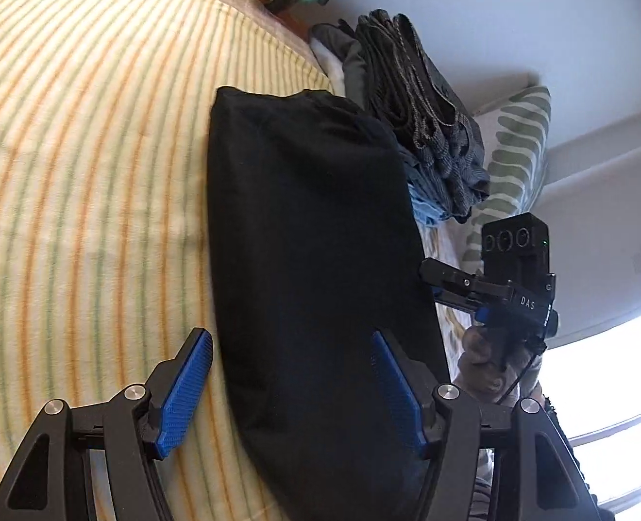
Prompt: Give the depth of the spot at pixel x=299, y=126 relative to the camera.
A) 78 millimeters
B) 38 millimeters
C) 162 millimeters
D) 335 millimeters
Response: C)

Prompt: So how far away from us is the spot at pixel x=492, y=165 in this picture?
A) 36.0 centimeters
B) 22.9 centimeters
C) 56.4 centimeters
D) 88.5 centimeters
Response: C)

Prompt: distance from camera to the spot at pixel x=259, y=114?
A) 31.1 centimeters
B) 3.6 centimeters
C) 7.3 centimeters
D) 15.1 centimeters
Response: D)

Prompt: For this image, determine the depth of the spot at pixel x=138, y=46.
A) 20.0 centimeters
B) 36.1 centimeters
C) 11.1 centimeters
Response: C)

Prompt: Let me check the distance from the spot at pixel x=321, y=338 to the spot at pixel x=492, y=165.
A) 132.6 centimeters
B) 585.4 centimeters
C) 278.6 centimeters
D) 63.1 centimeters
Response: D)

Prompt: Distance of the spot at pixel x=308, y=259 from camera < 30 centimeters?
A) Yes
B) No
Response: A)

